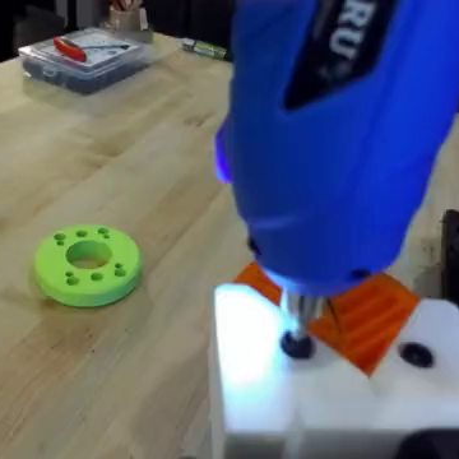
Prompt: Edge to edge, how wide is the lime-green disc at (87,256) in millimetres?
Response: 85 mm.

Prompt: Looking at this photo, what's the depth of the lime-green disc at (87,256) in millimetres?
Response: 413 mm.

